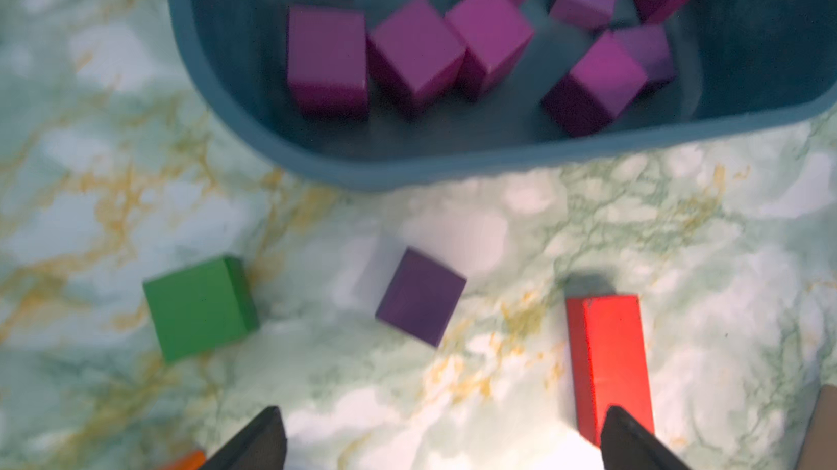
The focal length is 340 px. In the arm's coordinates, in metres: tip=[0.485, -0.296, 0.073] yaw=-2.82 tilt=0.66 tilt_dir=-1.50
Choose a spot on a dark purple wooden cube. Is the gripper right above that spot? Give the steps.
Dark purple wooden cube: pixel (420, 296)
Spot straight below the gripper: (410, 374)
Error right in the image ≈ 0.003 m
Error up in the image ≈ 0.033 m
Image right, in the arm's axes = (cos(yaw), sin(yaw)) = (cos(-2.82), sin(-2.82)) = (-0.949, -0.316)
Image up, in the arm's axes = (-sin(yaw), cos(yaw)) = (0.316, -0.949)
Move = error right × image right + error up × image up = 0.003 × (-0.949, -0.316) + 0.033 × (0.316, -0.949) = (0.008, -0.032) m
Target = tip + move = (0.485, -0.296) + (0.008, -0.032) = (0.493, -0.328) m
Length of the move = √(0.008² + (-0.032)²) = 0.033 m
Lined up (within 0.02 m)? 0.033 ≥ 0.02, so no
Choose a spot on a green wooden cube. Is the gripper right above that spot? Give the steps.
Green wooden cube: pixel (199, 308)
Spot straight below the gripper: (410, 374)
Error right in the image ≈ -0.081 m
Error up in the image ≈ 0.029 m
Image right, in the arm's axes = (cos(yaw), sin(yaw)) = (cos(-2.82), sin(-2.82)) = (-0.949, -0.316)
Image up, in the arm's axes = (-sin(yaw), cos(yaw)) = (0.316, -0.949)
Move = error right × image right + error up × image up = -0.081 × (-0.949, -0.316) + 0.029 × (0.316, -0.949) = (0.086, -0.002) m
Target = tip + move = (0.485, -0.296) + (0.086, -0.002) = (0.571, -0.298) m
Length of the move = √(0.086² + (-0.002)²) = 0.086 m
Lined up (within 0.02 m)? 0.086 ≥ 0.02, so no
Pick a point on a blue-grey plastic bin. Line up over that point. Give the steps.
Blue-grey plastic bin: pixel (338, 174)
Spot straight below the gripper: (410, 374)
Error right in the image ≈ -0.028 m
Error up in the image ≈ 0.063 m
Image right, in the arm's axes = (cos(yaw), sin(yaw)) = (cos(-2.82), sin(-2.82)) = (-0.949, -0.316)
Image up, in the arm's axes = (-sin(yaw), cos(yaw)) = (0.316, -0.949)
Move = error right × image right + error up × image up = -0.028 × (-0.949, -0.316) + 0.063 × (0.316, -0.949) = (0.046, -0.051) m
Target = tip + move = (0.485, -0.296) + (0.046, -0.051) = (0.531, -0.347) m
Length of the move = √(0.046² + (-0.051)²) = 0.069 m
Lined up before the move (within 0.02 m)? 0.069 ≥ 0.02, so no
